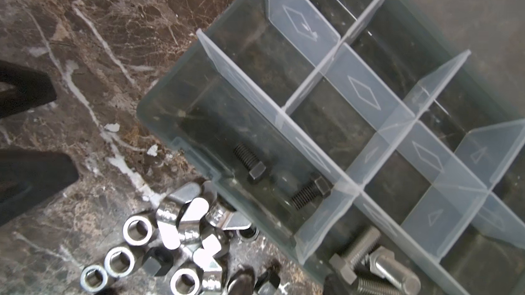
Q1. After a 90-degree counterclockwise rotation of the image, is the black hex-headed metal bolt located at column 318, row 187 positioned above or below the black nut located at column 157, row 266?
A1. above

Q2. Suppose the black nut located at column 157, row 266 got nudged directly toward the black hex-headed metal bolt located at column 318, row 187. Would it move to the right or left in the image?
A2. right

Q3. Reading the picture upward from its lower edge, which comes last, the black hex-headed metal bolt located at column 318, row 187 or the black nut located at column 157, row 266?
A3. the black hex-headed metal bolt

